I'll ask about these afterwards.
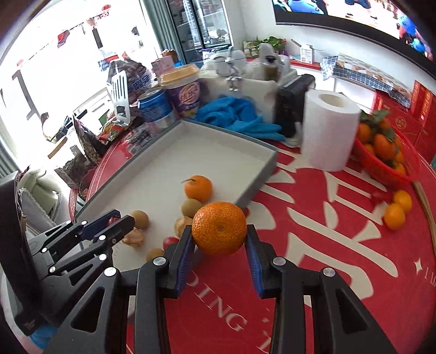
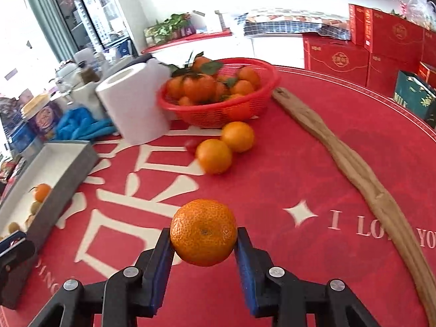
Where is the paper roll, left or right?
left
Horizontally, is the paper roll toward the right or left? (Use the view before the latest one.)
right
